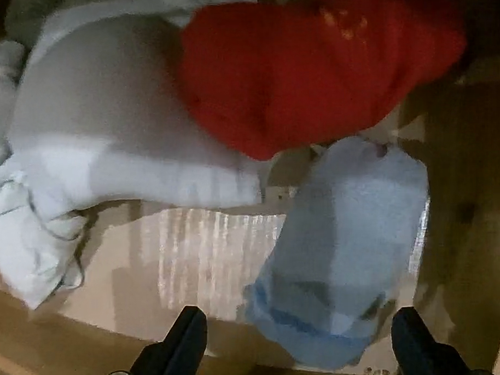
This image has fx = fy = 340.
> Need to know how long the light blue garment seen at column 338, row 259 is before moving on. Answer in centimeters. Just the number.
9.9
> Can you estimate how wide the light blue garment seen at column 338, row 259 actually is? Answer in centimeters. Just the number.
5.4
